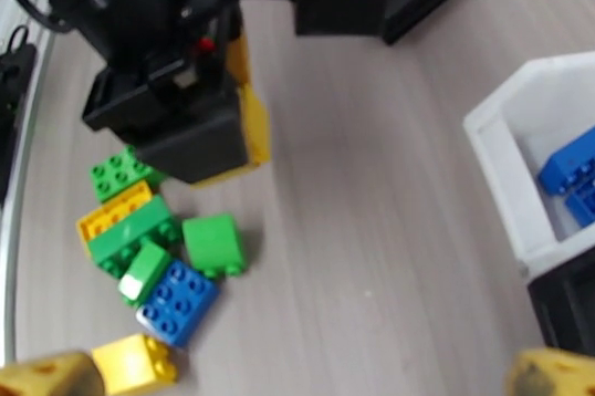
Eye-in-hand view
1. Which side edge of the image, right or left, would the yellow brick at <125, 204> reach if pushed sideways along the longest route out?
right
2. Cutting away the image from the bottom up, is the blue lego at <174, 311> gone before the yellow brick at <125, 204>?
yes
